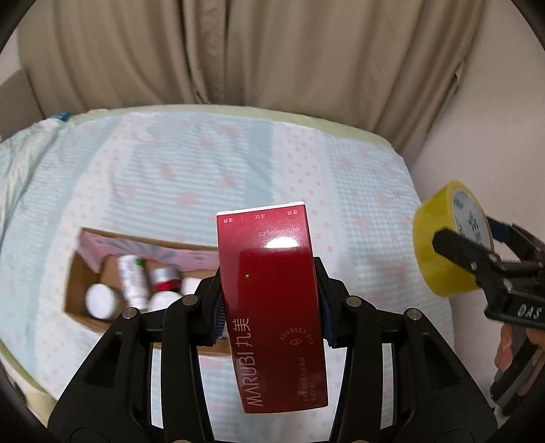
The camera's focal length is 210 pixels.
The bed located at (170, 164) from the red MARUBI carton located at (273, 290), distance in cm? No need to be exact. Just about 52 cm.
Which one is farther, camera-wise: the bed located at (170, 164) or the red MARUBI carton located at (273, 290)? My answer is the bed.
Is the spot at pixel (369, 175) more remote from the camera than the spot at pixel (274, 305)? (Y/N) Y
the spot at pixel (134, 222) further from lens than the spot at pixel (312, 279)
(Y/N) Y
the depth at the spot at pixel (289, 179) in cm? No need to be exact. Somewhere near 53 cm.
Would you say the spot at pixel (208, 69) sits under 120 cm away from the camera? (Y/N) Y
